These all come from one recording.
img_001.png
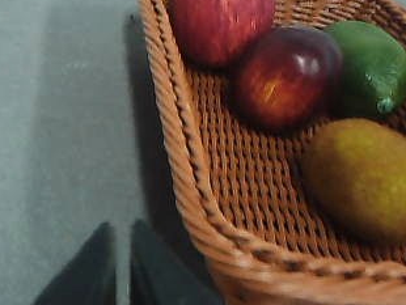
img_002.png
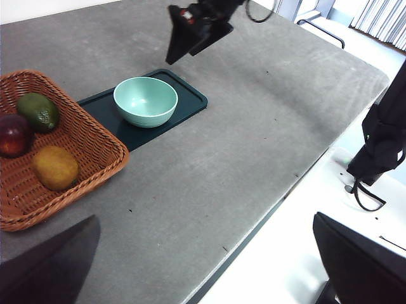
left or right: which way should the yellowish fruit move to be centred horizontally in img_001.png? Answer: Left.
